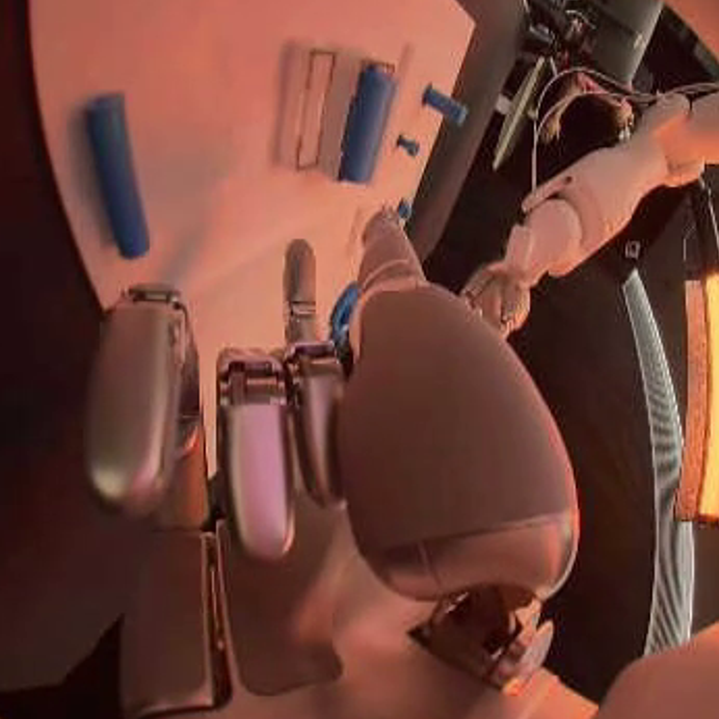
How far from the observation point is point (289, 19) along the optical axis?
87 millimetres

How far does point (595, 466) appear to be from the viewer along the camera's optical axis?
3.650 ft

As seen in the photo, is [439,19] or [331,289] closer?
[439,19]

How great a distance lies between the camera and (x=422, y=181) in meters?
0.386

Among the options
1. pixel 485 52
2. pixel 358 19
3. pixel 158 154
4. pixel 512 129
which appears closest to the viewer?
pixel 158 154

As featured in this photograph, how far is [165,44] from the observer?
0.057m

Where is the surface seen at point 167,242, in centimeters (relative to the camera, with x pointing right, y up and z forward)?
(-9.1, 4.2, 10.8)

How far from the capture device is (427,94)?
21.2 cm

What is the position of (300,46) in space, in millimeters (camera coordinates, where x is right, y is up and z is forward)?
(-29, 117, 96)

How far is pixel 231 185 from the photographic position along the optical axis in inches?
4.82

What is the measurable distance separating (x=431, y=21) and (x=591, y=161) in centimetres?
31.1

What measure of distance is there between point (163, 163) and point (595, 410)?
1.812 m

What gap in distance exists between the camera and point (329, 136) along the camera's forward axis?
0.141m

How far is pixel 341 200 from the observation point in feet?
0.714

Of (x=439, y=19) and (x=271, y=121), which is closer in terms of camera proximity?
(x=271, y=121)

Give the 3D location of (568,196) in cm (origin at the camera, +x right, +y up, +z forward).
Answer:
(29.9, 17.7, 30.2)

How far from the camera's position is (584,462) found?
1.130 meters

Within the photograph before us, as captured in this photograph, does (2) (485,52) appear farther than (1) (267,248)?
Yes

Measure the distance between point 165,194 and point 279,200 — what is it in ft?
0.253

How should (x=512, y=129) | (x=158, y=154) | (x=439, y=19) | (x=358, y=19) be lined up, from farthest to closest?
(x=512, y=129)
(x=439, y=19)
(x=358, y=19)
(x=158, y=154)

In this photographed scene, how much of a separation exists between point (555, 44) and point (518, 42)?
0.095m

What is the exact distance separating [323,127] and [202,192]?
72mm

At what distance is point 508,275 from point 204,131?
0.371m
